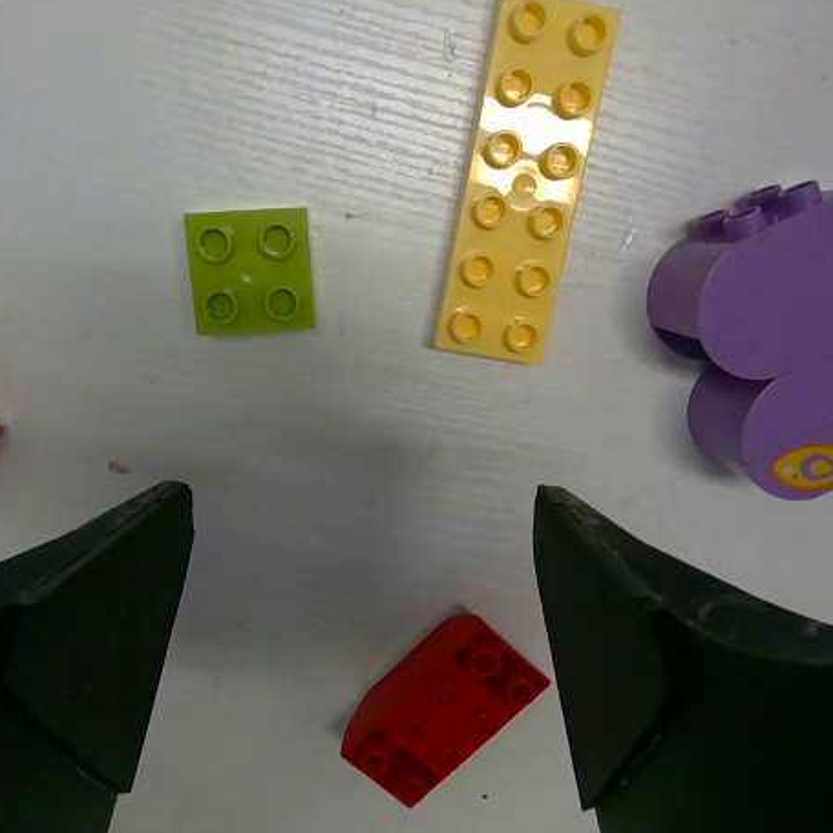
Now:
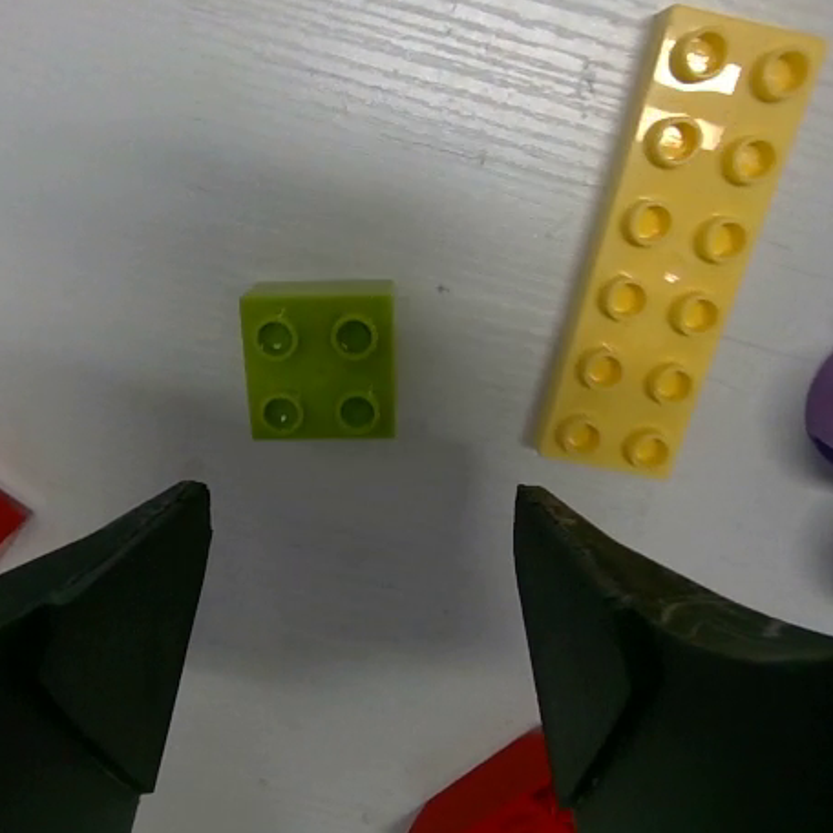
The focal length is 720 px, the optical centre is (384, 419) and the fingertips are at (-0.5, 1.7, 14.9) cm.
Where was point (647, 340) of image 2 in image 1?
[512, 244]
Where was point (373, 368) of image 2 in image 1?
[294, 266]
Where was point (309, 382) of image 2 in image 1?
[242, 279]
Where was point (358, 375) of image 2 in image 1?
[282, 271]
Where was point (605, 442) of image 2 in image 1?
[487, 332]
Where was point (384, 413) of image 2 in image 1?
[304, 304]
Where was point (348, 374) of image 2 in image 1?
[274, 271]
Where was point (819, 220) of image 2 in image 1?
[635, 150]
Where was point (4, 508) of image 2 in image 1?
out of view
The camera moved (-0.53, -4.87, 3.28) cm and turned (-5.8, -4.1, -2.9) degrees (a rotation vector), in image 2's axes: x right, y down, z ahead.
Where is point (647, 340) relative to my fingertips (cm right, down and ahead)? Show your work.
Same point in image 1: (512, 244)
Lens distortion: small
Without the rotation = (512, 244) rotated by (5.8, 4.1, 2.9) degrees = (582, 169)
Parallax in y = 169 − 340 = -171 px
Pixels from centre = 169 − 419 = -250 px
Depth = (focal length × move down − pixels from centre × move ahead) / parallax = (720 × (-4.87) − (-250) × 3.28) / (-171) = (-3506.4 − (-820)) / (-171) = -2686.4 / (-171) = 15.7 cm
Right of the camera = (x − centre x) × depth / focal length = (647 − 384) × 15.7 / 720 = 5.7 cm
Down from the camera = (y − centre y) × depth / focal length = (340 − 419) × 15.7 / 720 = -1.7 cm
Offset = (right, down, depth) − fingertips = (5.7, -1.7, 15.7) − (-0.5, 1.7, 14.9) = (6.2, -3.4, 0.8) cm
Would closing now pinch that exact spot? no
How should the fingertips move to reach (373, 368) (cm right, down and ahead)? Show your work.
Same point in image 1: (294, 266)
Lens distortion: small
Without the rotation = (294, 266) rotated by (5.8, 4.1, 2.9) degrees = (354, 186)
Parallax in y = 186 − 368 = -182 px
Pixels from centre = 186 − 419 = -233 px
Depth = (focal length × move down − pixels from centre × move ahead) / parallax = (720 × (-4.87) − (-233) × 3.28) / (-182) = (-3506.4 − (-764.24)) / (-182) = -2742.16 / (-182) = 15.1 cm
Right of the camera = (x − centre x) × depth / focal length = (373 − 384) × 15.1 / 720 = -0.2 cm
Down from the camera = (y − centre y) × depth / focal length = (368 − 419) × 15.1 / 720 = -1.1 cm
Offset = (right, down, depth) − fingertips = (-0.2, -1.1, 15.1) − (-0.5, 1.7, 14.9) = (0.3, -2.8, 0.2) cm
Would closing now pinch that exact spot? no
